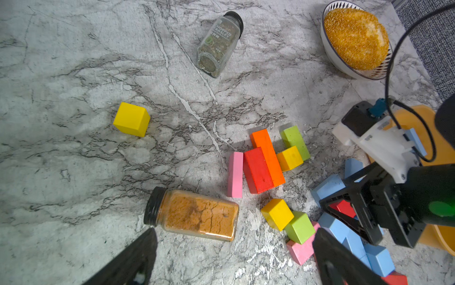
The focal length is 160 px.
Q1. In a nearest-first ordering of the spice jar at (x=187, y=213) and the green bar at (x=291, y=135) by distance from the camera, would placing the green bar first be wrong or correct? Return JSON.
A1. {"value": "wrong"}

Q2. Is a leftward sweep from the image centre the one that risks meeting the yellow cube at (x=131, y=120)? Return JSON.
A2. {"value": "yes"}

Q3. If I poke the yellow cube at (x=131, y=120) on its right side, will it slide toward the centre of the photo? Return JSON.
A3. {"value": "no"}

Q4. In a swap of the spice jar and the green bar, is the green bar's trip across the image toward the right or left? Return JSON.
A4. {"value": "left"}

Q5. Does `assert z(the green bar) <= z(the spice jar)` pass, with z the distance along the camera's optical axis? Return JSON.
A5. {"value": "no"}

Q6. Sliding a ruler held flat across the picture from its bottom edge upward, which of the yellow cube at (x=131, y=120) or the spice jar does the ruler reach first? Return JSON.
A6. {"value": "the spice jar"}

